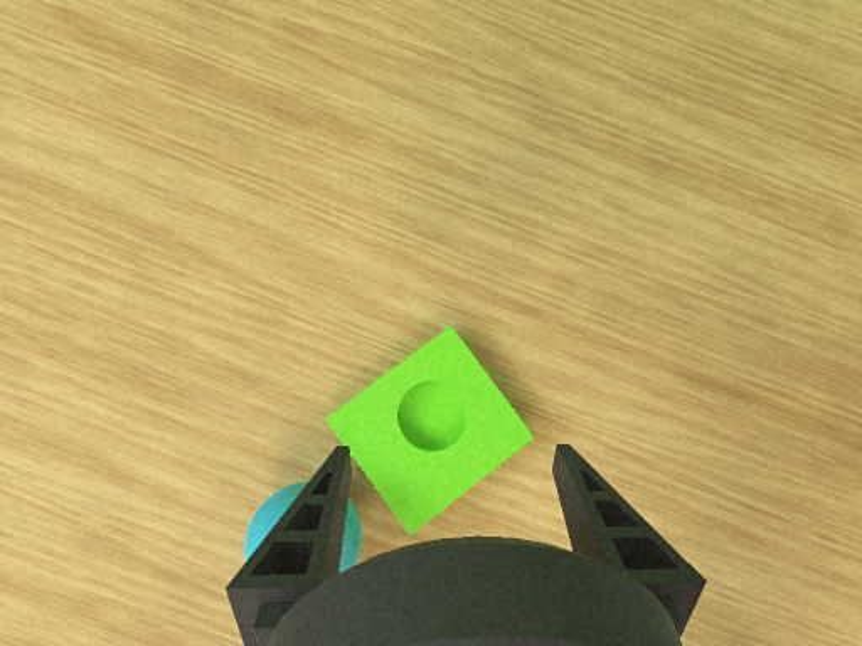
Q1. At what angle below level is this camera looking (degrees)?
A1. 84

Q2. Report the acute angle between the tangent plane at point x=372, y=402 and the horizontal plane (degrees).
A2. 0

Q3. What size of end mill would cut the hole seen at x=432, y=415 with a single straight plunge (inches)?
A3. 1.5

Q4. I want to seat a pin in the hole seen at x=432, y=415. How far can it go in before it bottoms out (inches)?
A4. 0.4

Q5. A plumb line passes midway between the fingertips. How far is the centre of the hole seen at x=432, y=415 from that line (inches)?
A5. 0.1

